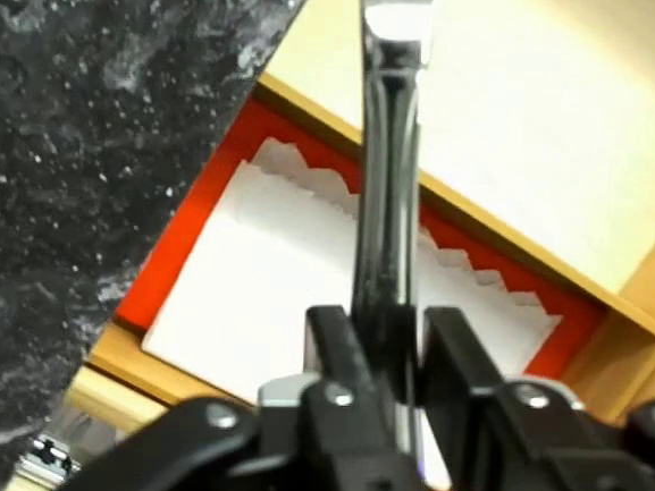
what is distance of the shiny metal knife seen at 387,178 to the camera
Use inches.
About 6.7 in.
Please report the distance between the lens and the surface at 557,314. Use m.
The depth is 0.471 m.
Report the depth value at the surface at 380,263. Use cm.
It's roughly 17.2 cm from the lens.
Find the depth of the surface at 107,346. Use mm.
382 mm from the camera.
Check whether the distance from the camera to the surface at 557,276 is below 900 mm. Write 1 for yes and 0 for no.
1
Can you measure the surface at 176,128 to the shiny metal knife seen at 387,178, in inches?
approx 4.4 in
